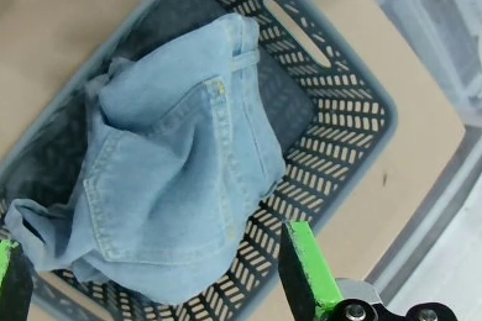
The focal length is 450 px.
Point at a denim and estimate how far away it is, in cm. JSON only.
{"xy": [184, 154], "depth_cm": 30.8}
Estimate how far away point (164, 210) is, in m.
0.305
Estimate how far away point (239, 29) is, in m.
0.339
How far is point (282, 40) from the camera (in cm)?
40.4
